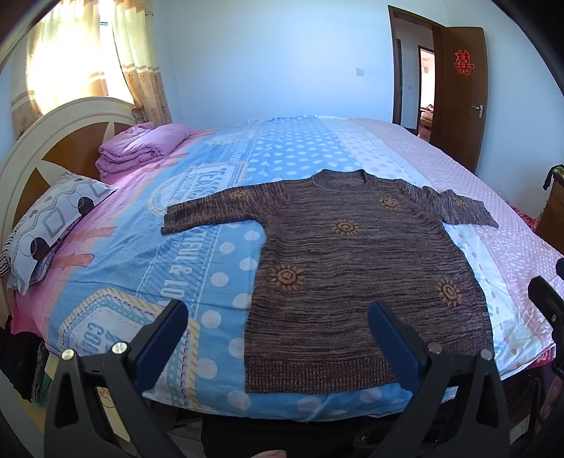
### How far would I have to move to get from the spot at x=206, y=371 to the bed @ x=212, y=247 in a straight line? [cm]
~22.6 cm.

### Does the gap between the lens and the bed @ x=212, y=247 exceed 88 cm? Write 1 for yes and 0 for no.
0

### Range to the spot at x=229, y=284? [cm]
~32.3 cm.

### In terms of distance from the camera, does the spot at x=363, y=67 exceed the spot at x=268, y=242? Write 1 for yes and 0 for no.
1

